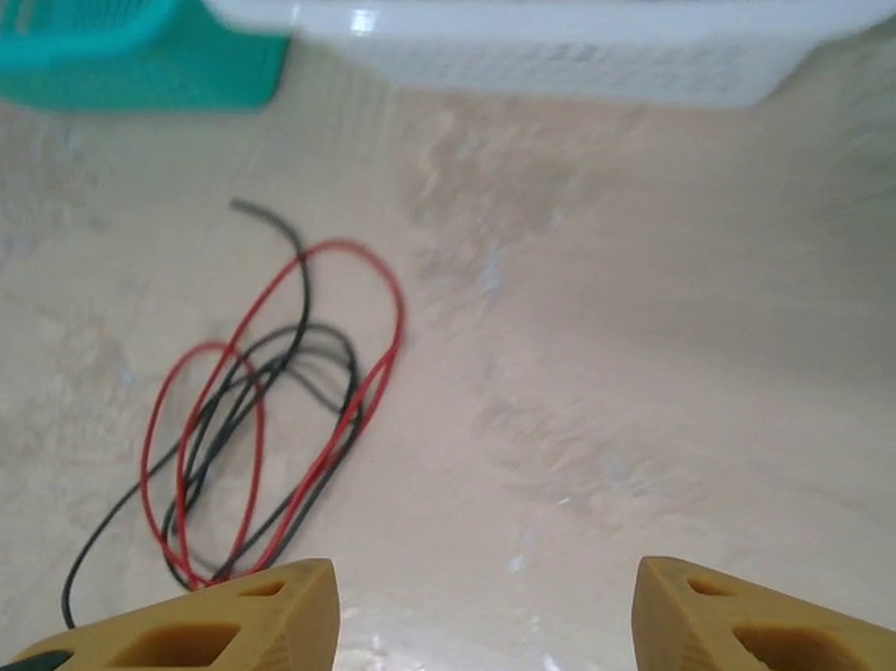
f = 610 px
Which half of a non-mirrored copy of this photo contains the part of the white basket at 677,70, right or left? right
If a crop mistakenly cut the part of the teal basket at 64,54 out of the photo, which half was kept, left or right? right
